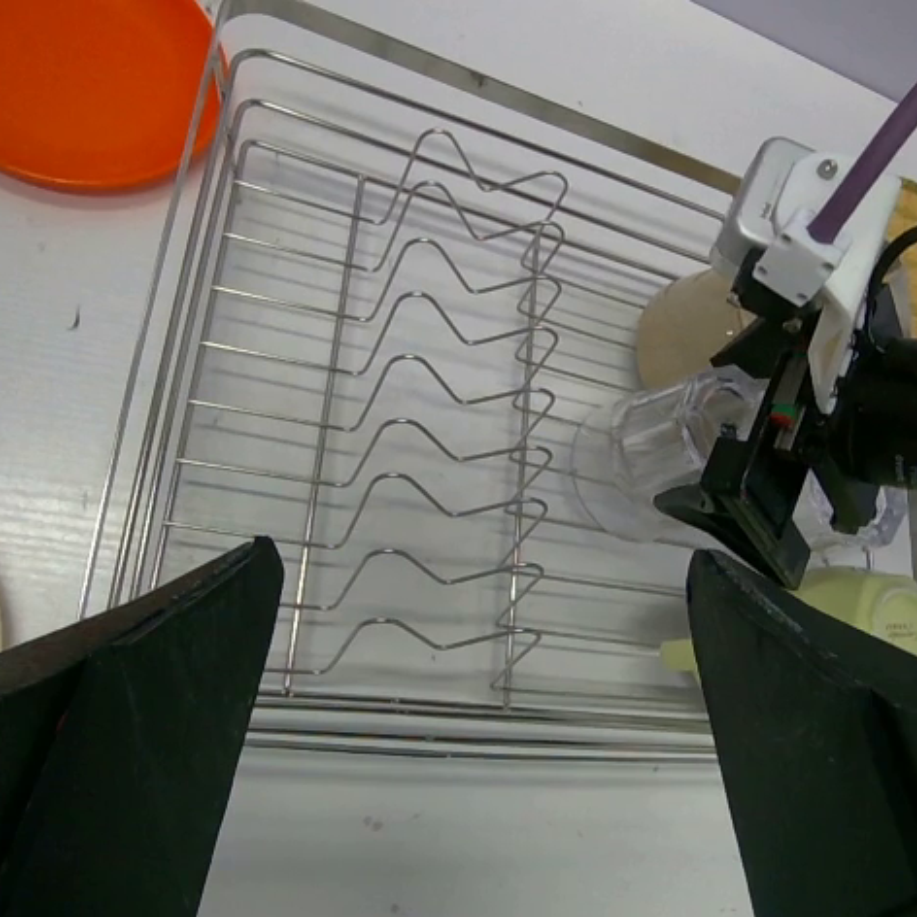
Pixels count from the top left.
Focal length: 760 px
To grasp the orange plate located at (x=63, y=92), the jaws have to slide left.
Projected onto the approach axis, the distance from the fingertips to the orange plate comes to 30.8 centimetres.
